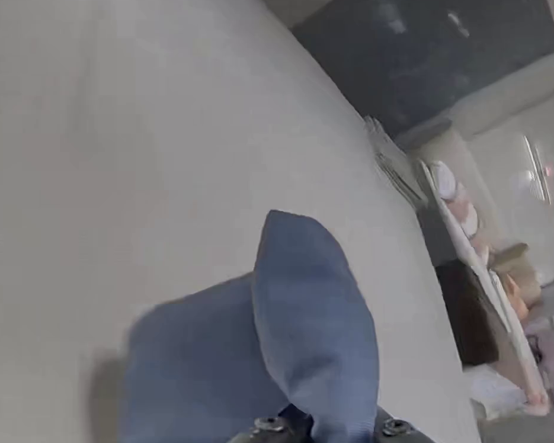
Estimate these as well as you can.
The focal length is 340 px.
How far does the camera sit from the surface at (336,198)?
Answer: About 64.6 centimeters
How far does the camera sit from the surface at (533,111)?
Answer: About 260.9 centimeters
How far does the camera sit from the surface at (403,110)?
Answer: About 288.0 centimeters
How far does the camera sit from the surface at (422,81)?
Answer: About 265.8 centimeters
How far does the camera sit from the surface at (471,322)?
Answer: About 162.0 centimeters
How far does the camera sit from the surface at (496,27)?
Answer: About 218.8 centimeters
